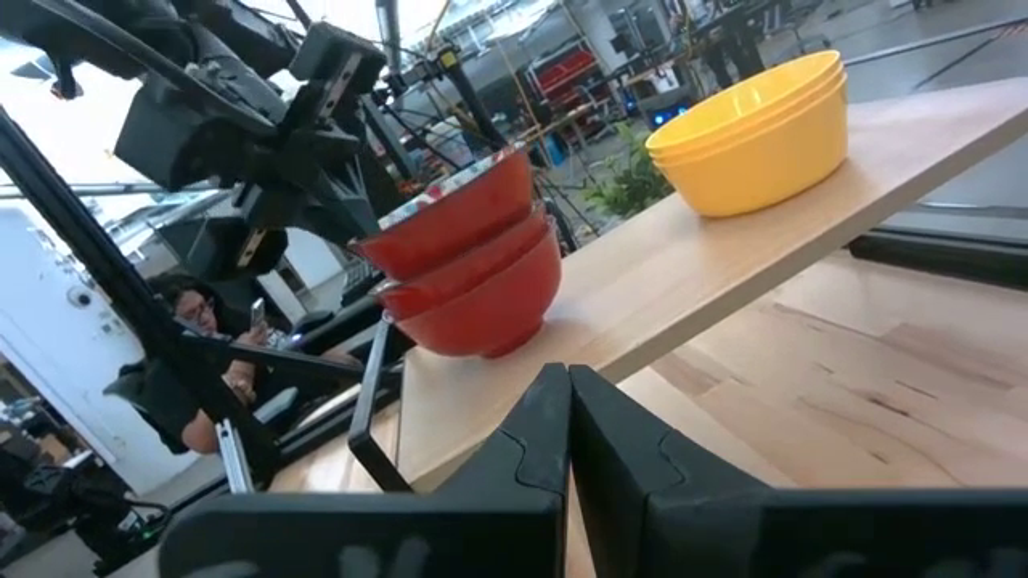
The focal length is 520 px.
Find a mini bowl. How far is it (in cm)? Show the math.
Location: (484, 323)
Edges: (431, 351), (559, 271)
Size in pixels = sqrt((559 - 431)**2 + (351 - 271)**2) = 151 px
Physical size ~ 8.6 cm
Distance from the camera = focal length * physical size / size in pixels = 520 * 8.6 / 151 = 29.6 cm
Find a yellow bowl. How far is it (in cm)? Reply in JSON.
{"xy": [733, 182], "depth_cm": 30.0}
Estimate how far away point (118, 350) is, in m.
3.378
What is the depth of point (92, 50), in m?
0.270
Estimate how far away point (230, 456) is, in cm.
71.2
